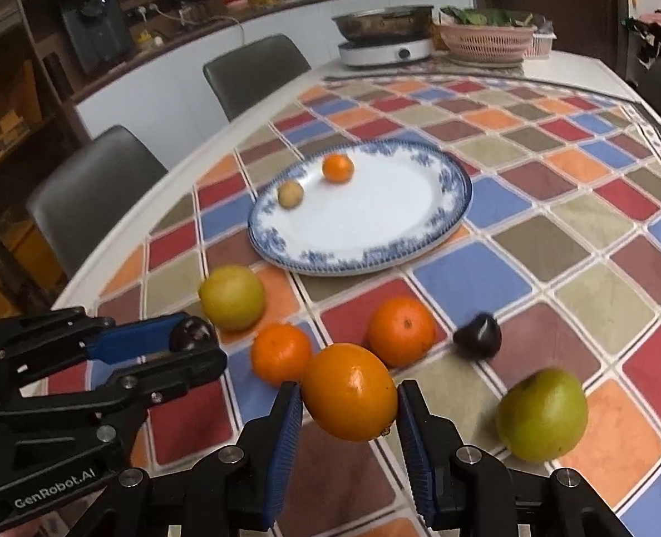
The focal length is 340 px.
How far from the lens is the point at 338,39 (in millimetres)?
1821

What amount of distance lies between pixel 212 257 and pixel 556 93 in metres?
0.64

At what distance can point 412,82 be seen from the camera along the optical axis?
1.969 feet

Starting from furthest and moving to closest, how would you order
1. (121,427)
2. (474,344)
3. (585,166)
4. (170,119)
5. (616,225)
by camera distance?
(170,119) > (585,166) > (616,225) > (474,344) > (121,427)

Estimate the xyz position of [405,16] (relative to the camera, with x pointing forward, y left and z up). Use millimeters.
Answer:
(603, -157, 570)

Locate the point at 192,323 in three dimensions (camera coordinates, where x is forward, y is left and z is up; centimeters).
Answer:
(15.0, 6.5, -2.4)

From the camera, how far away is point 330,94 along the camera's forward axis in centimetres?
63.7

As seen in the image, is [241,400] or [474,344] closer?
[474,344]

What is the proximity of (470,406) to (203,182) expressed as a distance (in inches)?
17.82

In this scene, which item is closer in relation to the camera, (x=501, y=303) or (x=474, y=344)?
(x=474, y=344)

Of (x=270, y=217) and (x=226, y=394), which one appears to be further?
(x=270, y=217)

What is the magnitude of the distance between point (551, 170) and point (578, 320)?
8.02 inches

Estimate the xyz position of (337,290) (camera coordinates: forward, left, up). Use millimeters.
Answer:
(261, -5, -16)

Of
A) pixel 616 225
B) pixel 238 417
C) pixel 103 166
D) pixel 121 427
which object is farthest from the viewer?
pixel 103 166

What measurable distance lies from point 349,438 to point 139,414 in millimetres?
75

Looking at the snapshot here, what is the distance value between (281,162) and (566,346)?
396mm

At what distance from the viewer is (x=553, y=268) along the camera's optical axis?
22.4 centimetres

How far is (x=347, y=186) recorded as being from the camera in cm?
35.6

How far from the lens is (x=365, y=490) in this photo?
155 millimetres

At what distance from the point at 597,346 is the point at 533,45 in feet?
2.94

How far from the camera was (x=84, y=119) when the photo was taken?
751 millimetres

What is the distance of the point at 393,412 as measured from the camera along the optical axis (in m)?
0.10

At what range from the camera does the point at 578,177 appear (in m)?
0.29
